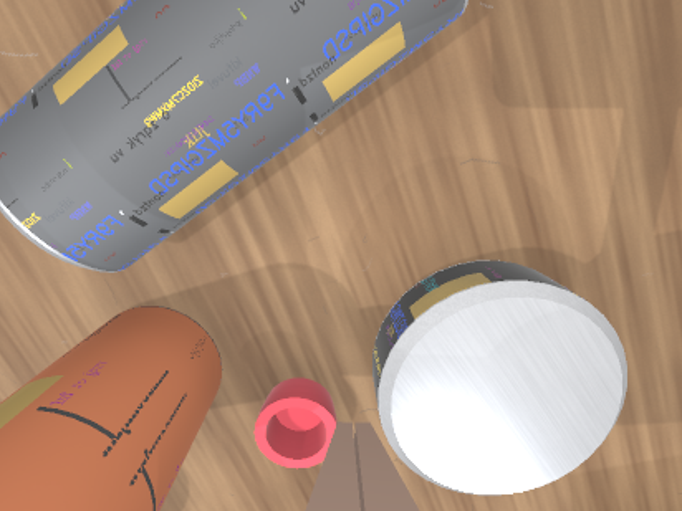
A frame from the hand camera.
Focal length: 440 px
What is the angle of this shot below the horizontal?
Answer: approximately 77 deg
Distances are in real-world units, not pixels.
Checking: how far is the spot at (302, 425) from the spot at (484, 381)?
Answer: approximately 3.3 in
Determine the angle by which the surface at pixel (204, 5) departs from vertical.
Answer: approximately 76 deg
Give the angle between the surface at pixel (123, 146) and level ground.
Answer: approximately 10 deg
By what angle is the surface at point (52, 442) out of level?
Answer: approximately 90 deg
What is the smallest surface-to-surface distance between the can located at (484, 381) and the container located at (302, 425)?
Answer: approximately 0.7 in
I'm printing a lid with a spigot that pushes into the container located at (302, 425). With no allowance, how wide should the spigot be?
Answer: approximately 1.0 in
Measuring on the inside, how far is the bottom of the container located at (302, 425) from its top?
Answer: approximately 0.7 in
